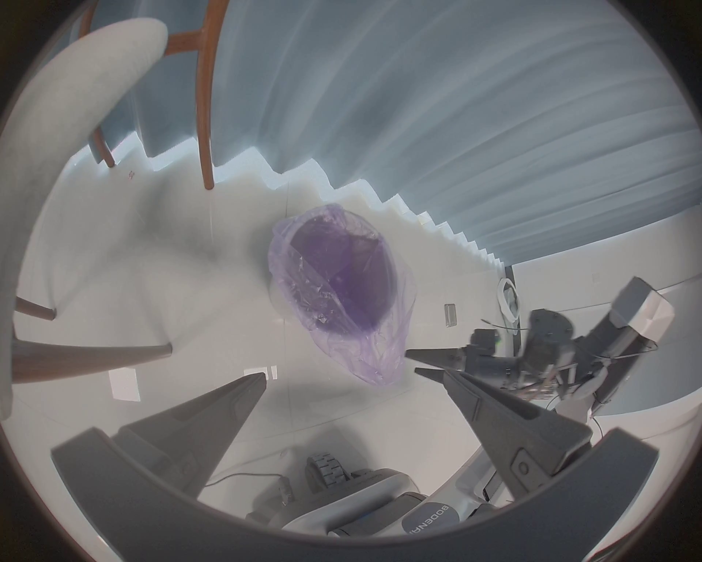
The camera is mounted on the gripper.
* **farther target (point [419, 131], point [212, 380]):** point [419, 131]
* **farther target (point [302, 296], point [316, 359]):** point [316, 359]
* **farther target (point [304, 403], point [459, 242]):** point [459, 242]
* **depth to point [232, 252] (cm):** 41.6
